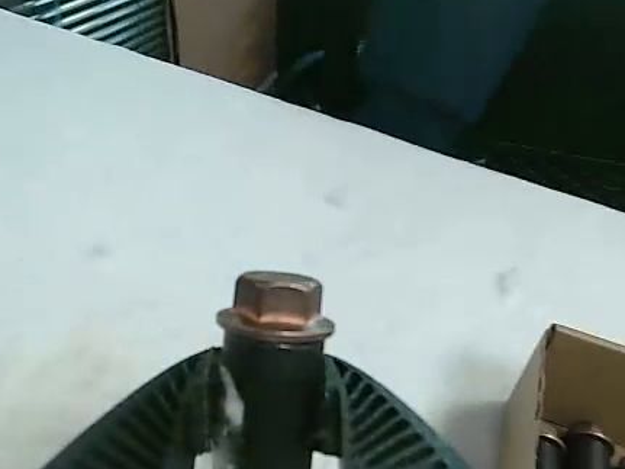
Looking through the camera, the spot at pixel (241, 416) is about 11.8 cm away.
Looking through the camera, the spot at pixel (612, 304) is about 37.0 cm away.
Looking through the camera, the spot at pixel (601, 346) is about 25.7 cm away.
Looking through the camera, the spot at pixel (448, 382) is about 30.4 cm away.
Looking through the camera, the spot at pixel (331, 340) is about 31.5 cm away.
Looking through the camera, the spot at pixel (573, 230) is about 42.7 cm away.
